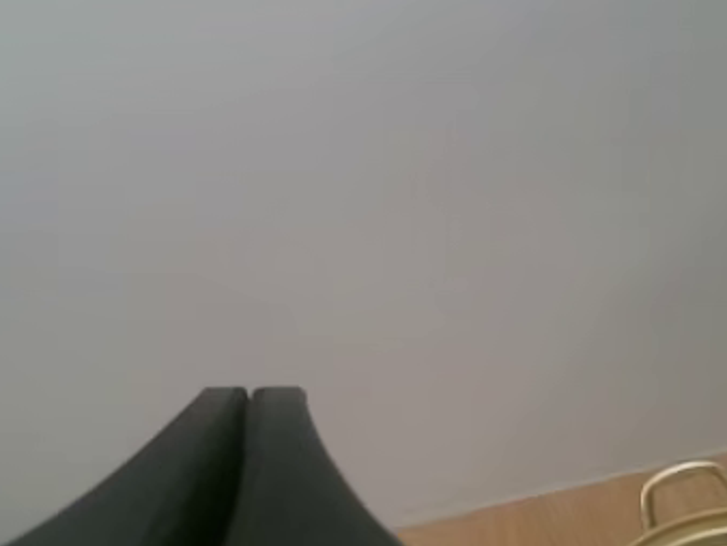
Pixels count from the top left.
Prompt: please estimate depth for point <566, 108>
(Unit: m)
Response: about 0.455 m

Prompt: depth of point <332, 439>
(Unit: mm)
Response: about 570 mm

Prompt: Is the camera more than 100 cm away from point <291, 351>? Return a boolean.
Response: false

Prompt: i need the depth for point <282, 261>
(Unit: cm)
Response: about 50.5 cm

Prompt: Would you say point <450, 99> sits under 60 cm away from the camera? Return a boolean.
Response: true

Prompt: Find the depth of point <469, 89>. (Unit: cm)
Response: about 45.0 cm

